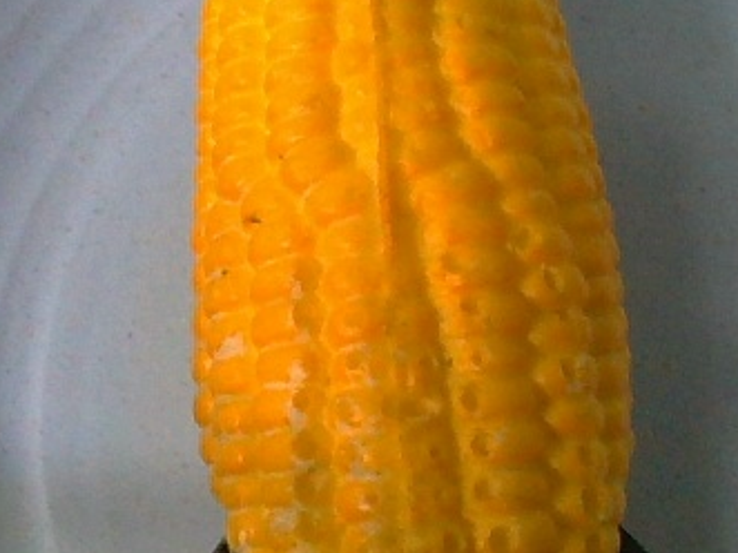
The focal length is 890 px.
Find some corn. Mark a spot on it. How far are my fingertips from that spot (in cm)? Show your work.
Where the fingertips would meet: pixel (415, 518), depth ~ 10.0 cm
Corn: pixel (413, 362), depth ~ 7.2 cm
Ahead = object depth - fingertip depth = 7.2 - 10.0 = -2.8 cm
Right of the fingertips ~ -0.2 cm
Down from the fingertips ~ -1.9 cm
Straight-line distance = sqrt(ahead**2 + right**2 + down**2) = sqrt((-2.8)**2 + (-0.2)**2 + (-1.9)**2) = 3.4 cm
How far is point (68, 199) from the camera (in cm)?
12.1
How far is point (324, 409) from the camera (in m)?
0.073
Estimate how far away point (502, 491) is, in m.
0.071
